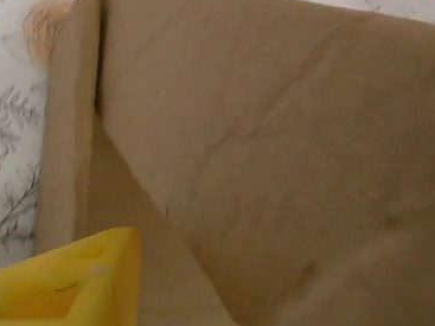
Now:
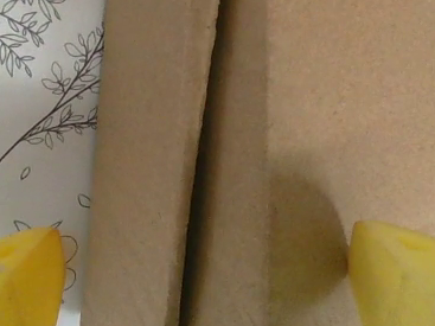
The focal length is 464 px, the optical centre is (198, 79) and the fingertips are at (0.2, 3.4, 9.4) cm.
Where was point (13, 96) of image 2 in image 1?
out of view
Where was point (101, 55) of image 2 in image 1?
[39, 181]
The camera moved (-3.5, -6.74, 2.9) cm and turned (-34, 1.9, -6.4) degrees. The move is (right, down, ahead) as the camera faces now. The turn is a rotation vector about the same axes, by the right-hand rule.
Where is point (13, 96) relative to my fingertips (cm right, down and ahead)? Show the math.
Same point in image 1: out of view, so can't triangulate
Depth ≈ 12.9 cm
Right of the camera = (x − centre x) × depth ÷ focal length = (13 − 198) × 12.9 ÷ 464 = -5.1 cm
Down from the camera = (y − centre y) × depth ÷ focal length = (96 − 79) × 12.9 ÷ 464 = 0.5 cm
From the fingertips = (right, down, depth) − fingertips = (-5.1, 0.5, 12.9) − (0.2, 3.4, 9.4) = (-5.3, -2.9, 3.5) cm
If I closed now, would that point be between the fingertips? no
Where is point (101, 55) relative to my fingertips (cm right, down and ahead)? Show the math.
Same point in image 1: (39, 181)
Lens distortion: small
With the camera's turn undone = (39, 181) rotated by (34, -1.9, 6.4) degrees = (16, -126)
Shift in y = -126 − 55 = -181 px
Pixels from centre = -126 − 79 = -205 px
Depth = (focal length × move down − pixels from centre × move ahead) ÷ shift = (464 × (-6.74) − (-205) × 2.9) ÷ (-181) = (-3127.36 − (-594.5)) ÷ (-181) = -2532.86 ÷ (-181) = 14.0 cm
Right of the camera = (x − centre x) × depth ÷ focal length = (101 − 198) × 14.0 ÷ 464 = -2.9 cm
Down from the camera = (y − centre y) × depth ÷ focal length = (55 − 79) × 14.0 ÷ 464 = -0.7 cm
From the fingertips = (right, down, depth) − fingertips = (-2.9, -0.7, 14.0) − (0.2, 3.4, 9.4) = (-3.1, -4.1, 4.6) cm
If I closed now, would that point be between the fingertips? no
